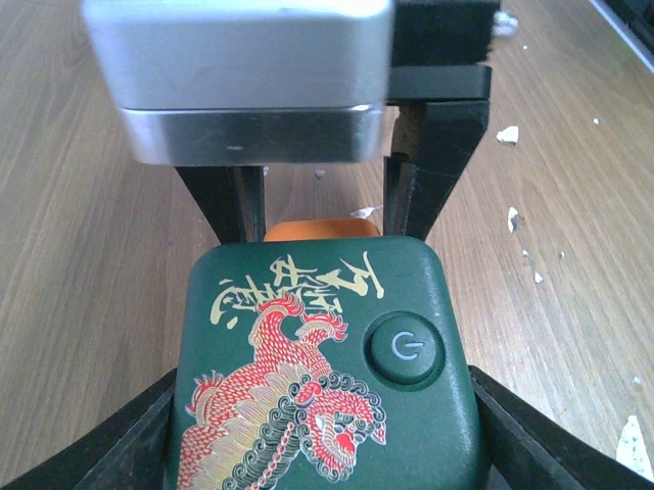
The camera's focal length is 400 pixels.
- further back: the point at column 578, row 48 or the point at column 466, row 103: point at column 578, row 48
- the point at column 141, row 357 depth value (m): 0.170
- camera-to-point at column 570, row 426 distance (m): 0.155
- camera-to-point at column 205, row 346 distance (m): 0.078
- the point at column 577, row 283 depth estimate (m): 0.189
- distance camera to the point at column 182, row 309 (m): 0.182
